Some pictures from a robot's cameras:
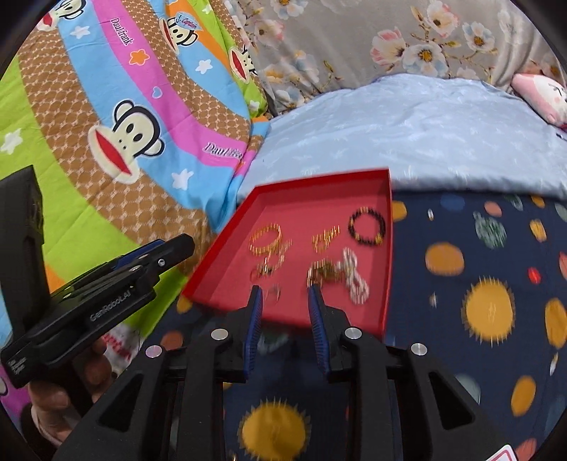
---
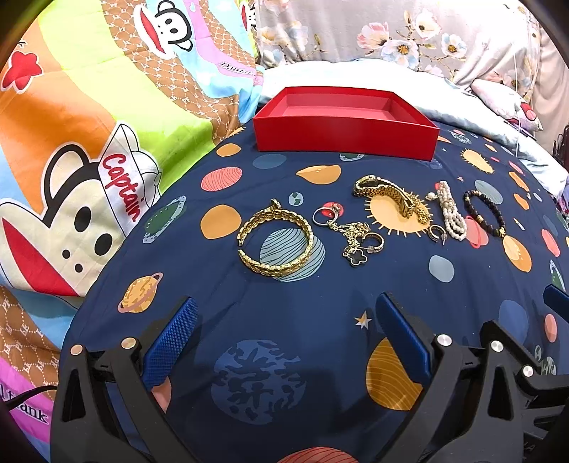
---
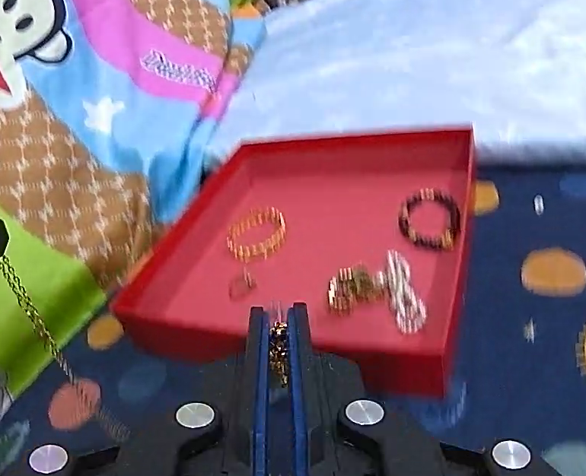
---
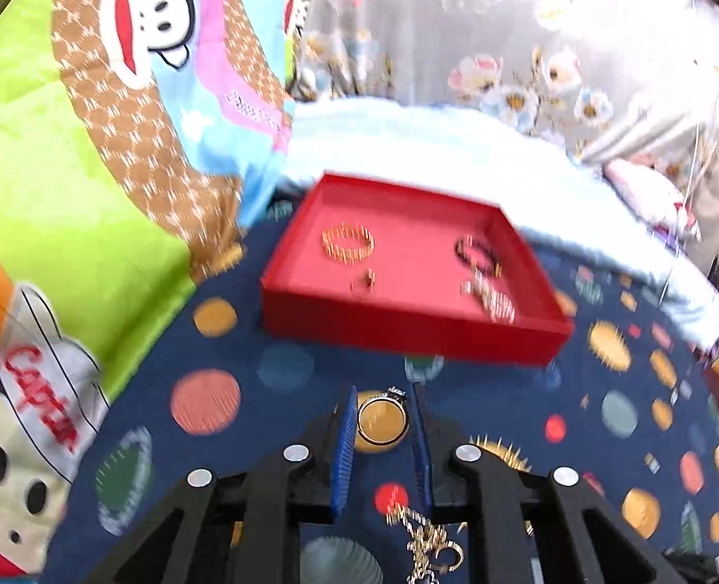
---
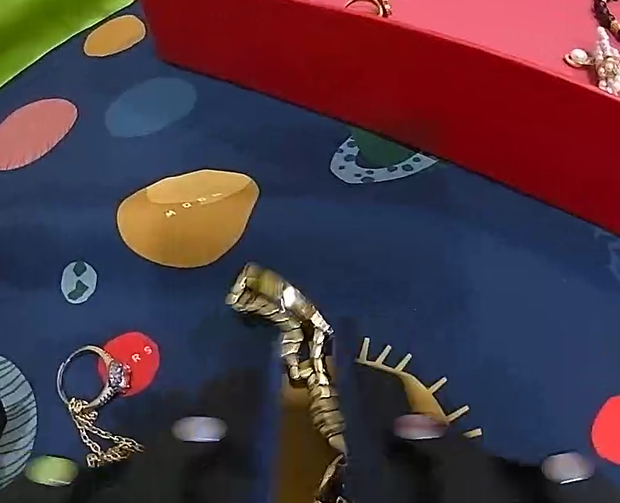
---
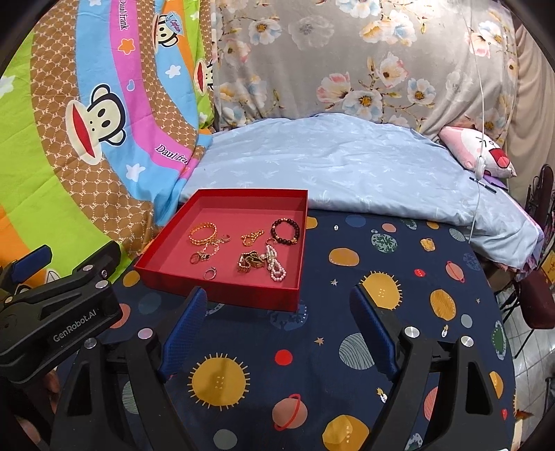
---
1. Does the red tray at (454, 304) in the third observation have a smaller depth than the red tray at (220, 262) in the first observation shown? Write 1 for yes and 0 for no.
1
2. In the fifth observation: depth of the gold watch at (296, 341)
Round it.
12 centimetres
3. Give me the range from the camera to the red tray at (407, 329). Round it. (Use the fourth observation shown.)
22 centimetres
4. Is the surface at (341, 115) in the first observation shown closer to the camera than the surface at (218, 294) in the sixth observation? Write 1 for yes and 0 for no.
0
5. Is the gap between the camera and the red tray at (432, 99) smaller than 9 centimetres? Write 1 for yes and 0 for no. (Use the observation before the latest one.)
0
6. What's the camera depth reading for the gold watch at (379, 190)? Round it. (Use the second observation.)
19 centimetres
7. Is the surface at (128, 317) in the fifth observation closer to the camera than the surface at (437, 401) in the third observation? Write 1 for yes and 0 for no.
1
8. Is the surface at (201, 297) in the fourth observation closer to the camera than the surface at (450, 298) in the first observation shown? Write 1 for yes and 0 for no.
0
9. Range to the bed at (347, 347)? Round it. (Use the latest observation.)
21 centimetres
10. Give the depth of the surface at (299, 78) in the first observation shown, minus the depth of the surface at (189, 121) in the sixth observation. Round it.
23 centimetres
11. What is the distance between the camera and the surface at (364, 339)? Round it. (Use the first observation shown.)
7 centimetres
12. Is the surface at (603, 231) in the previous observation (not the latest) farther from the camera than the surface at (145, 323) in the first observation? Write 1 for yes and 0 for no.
0
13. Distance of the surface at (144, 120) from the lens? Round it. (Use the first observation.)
40 centimetres
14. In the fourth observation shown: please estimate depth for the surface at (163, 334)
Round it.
22 centimetres
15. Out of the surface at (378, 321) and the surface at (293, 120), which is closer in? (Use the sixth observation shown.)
The surface at (378, 321)
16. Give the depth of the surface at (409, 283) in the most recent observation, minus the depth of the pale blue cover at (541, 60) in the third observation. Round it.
-21 centimetres
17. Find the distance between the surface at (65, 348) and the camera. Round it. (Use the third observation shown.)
38 centimetres
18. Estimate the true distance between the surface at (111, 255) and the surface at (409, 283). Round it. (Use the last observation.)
36 centimetres
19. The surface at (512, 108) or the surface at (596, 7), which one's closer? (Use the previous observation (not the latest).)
The surface at (512, 108)
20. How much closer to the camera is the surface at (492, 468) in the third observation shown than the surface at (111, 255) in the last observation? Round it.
5 centimetres
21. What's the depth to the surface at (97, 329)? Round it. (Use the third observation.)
39 centimetres
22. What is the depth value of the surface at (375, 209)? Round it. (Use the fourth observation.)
42 centimetres
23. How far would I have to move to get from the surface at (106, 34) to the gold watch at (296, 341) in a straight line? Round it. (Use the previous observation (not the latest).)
21 centimetres
